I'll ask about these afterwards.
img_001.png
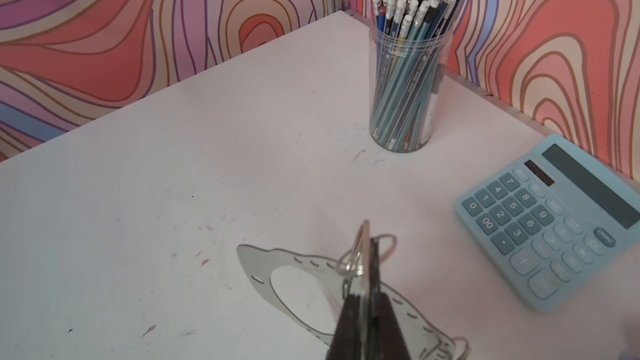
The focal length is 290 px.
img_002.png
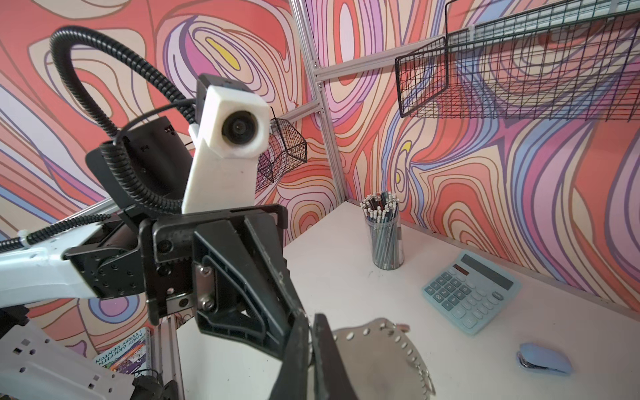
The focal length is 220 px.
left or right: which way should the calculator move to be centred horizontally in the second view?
left

